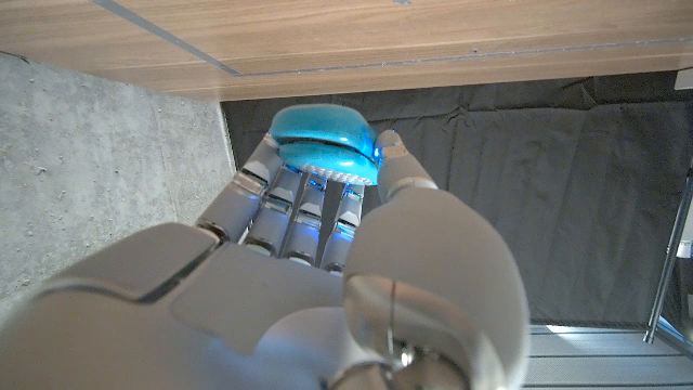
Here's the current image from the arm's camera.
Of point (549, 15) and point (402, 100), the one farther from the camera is point (402, 100).
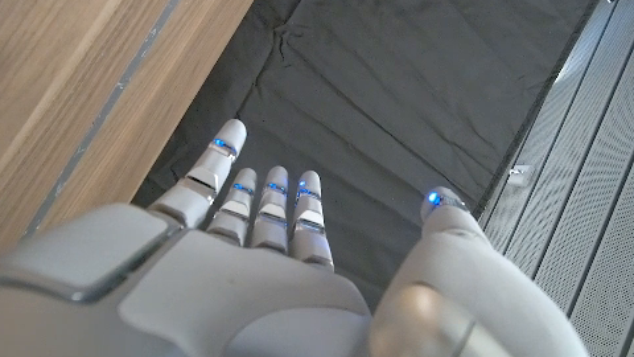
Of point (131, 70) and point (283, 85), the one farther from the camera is point (283, 85).
